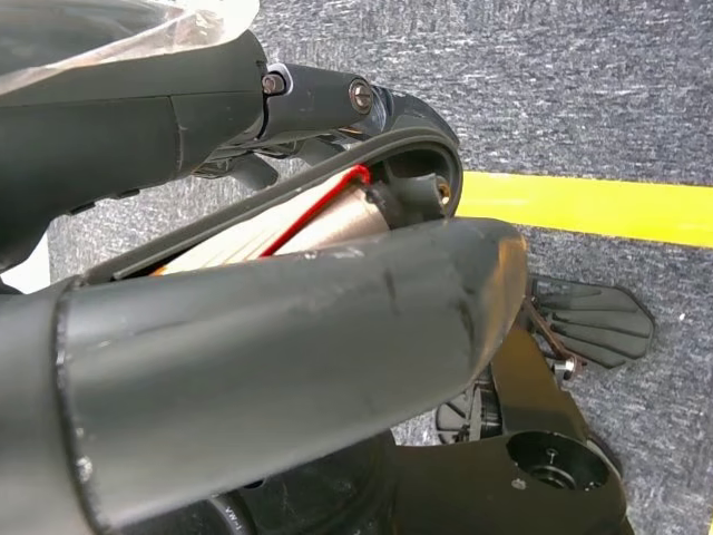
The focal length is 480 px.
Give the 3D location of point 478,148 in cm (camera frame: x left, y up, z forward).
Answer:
(-15.6, 15.3, 62.9)

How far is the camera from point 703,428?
0.548 meters

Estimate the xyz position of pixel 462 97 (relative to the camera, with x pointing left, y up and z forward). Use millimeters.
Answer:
(-137, 220, 629)

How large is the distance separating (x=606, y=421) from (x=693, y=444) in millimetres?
85

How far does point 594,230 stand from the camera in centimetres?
57.0

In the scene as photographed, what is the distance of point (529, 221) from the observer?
0.609 m

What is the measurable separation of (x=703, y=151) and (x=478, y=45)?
275 mm

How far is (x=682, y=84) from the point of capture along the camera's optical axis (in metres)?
0.503

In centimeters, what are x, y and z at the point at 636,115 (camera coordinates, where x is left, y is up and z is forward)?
(-29.8, 16.3, 52.8)

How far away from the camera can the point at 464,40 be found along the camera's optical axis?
617 millimetres

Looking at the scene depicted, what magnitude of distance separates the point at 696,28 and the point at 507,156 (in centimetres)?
21.3

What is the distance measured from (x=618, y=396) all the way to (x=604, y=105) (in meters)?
0.336

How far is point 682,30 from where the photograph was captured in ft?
1.627

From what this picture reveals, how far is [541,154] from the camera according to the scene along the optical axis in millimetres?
588

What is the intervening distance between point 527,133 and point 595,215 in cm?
12.6

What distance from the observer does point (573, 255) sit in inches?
23.06

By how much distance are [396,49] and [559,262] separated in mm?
359

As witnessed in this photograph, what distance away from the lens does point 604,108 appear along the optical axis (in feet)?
1.783
